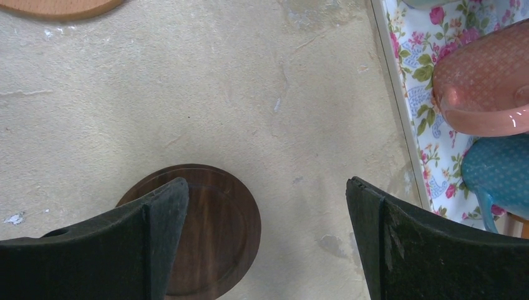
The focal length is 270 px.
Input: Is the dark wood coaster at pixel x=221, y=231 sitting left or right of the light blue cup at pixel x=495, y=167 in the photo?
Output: left
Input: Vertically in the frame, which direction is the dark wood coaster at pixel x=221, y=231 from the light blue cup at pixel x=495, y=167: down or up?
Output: down
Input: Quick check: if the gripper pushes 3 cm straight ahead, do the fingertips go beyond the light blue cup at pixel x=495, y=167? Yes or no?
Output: no
